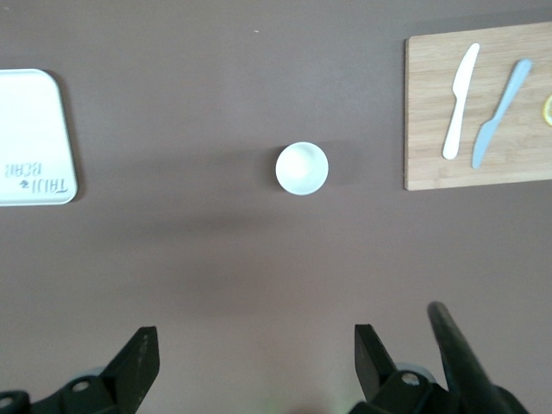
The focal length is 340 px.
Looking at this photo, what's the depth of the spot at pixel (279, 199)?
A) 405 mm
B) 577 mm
B
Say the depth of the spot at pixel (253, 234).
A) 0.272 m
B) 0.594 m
B
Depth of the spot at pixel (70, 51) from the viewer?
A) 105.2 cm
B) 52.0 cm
B
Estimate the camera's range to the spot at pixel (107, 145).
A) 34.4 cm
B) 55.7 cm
B
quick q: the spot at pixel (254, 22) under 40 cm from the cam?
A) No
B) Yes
A
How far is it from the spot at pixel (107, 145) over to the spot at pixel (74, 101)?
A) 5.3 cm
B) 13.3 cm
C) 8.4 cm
C
